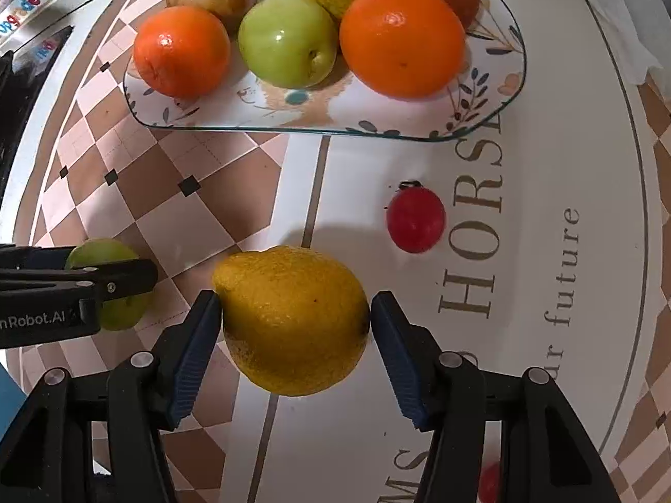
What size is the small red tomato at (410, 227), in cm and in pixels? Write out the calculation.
Real span ≈ 3.0 cm
Endpoints: (400, 248), (431, 190)
Apparent span = √((431 − 400)² + (248 − 190)²) = 66 px
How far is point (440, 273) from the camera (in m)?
0.147
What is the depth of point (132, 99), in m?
0.197
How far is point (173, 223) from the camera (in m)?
0.196
